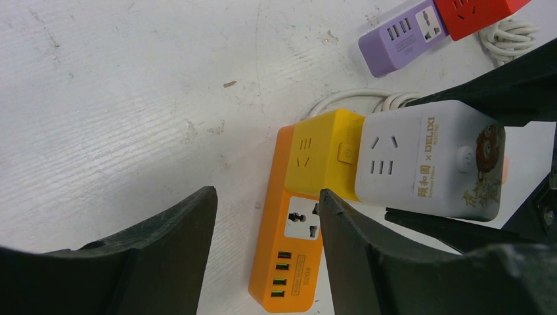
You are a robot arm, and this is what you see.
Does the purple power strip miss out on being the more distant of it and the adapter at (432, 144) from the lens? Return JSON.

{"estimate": "no"}

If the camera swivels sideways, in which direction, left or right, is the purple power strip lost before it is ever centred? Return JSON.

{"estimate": "left"}

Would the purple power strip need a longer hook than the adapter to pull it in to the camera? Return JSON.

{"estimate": "yes"}

